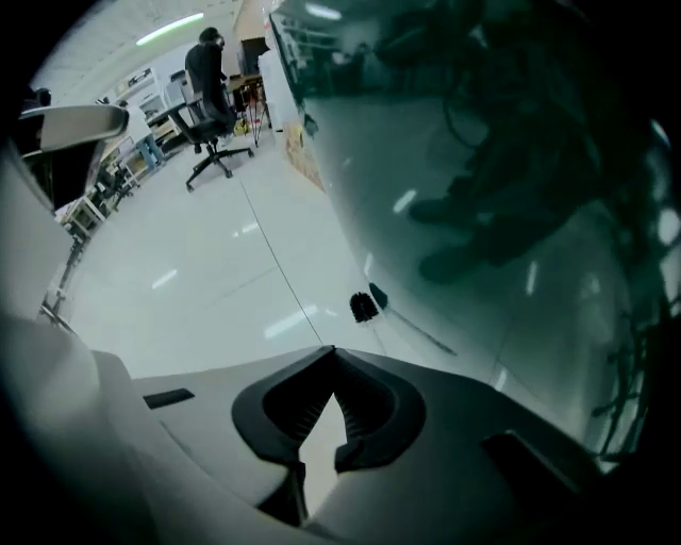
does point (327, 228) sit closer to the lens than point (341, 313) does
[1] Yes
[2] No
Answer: [2] No
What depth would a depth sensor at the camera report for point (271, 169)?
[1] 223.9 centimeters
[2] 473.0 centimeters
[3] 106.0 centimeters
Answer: [3] 106.0 centimeters
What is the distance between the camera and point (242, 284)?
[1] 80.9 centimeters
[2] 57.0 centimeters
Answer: [2] 57.0 centimeters
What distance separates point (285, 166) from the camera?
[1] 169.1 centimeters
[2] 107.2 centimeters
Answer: [2] 107.2 centimeters
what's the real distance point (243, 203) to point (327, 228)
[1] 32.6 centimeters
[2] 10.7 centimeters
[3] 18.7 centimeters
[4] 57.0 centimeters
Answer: [4] 57.0 centimeters
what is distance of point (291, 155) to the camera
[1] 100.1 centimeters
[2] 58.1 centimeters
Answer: [1] 100.1 centimeters
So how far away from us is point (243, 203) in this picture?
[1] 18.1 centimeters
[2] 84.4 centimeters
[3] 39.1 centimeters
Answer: [2] 84.4 centimeters
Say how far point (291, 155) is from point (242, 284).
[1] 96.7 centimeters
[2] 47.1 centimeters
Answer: [1] 96.7 centimeters
